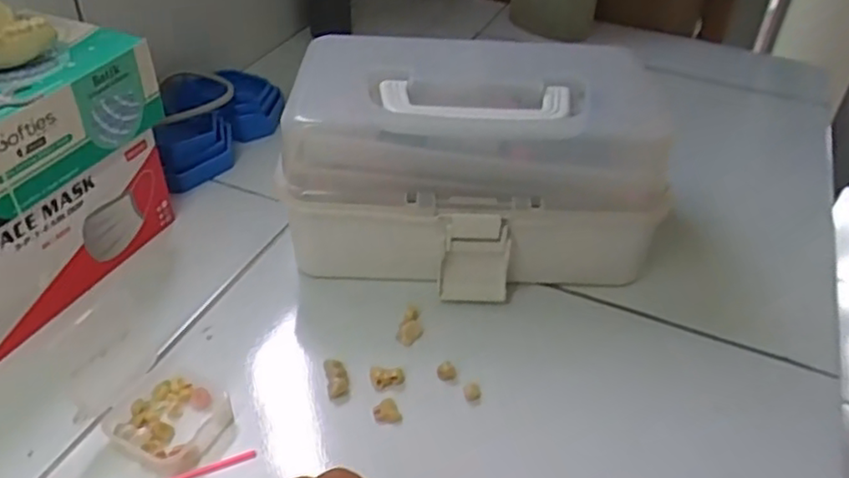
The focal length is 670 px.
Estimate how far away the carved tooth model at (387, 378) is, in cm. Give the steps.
Opposite edges: (370, 378), (404, 378)
Actual size ≈ 2.2 cm
Apparent size = 404 - 370 = 34 px
Depth = focal length * actual size / apparent size = 670 * 2.2 / 34 = 43.4 cm
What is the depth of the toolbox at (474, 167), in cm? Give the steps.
Opposite edges: (277, 167), (666, 167)
Actual size ≈ 27.8 cm
Apparent size = 666 - 277 = 389 px
Depth = focal length * actual size / apparent size = 670 * 27.8 / 389 = 47.9 cm
